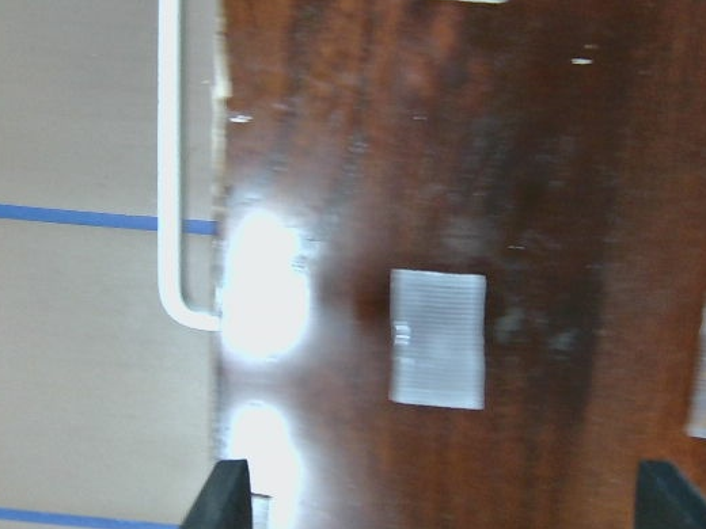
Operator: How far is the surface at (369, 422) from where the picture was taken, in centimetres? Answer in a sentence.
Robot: The depth of the surface at (369, 422) is 25.2 centimetres.
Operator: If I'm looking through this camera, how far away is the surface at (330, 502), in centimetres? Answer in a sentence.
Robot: The surface at (330, 502) appears at a camera distance of 25.9 centimetres.
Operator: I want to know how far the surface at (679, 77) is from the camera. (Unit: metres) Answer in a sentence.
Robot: The surface at (679, 77) lies at roughly 0.224 metres from the camera.
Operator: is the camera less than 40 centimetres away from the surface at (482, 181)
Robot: Yes
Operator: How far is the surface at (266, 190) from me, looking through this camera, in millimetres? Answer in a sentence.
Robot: The surface at (266, 190) lies at roughly 235 millimetres from the camera.
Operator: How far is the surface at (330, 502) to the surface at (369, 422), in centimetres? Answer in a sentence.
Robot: A string stretched from the surface at (330, 502) to the surface at (369, 422) would measure 3.9 centimetres.
